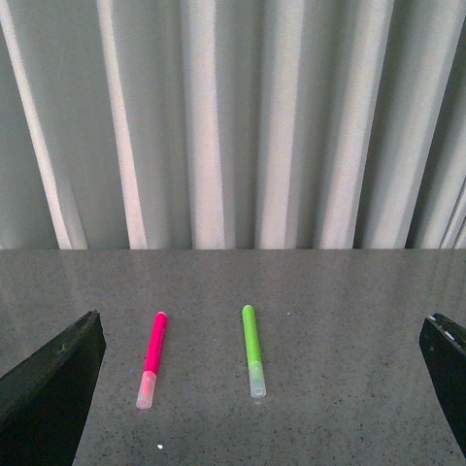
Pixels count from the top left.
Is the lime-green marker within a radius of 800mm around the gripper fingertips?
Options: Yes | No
Yes
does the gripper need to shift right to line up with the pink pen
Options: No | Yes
No
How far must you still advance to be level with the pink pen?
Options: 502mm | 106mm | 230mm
230mm
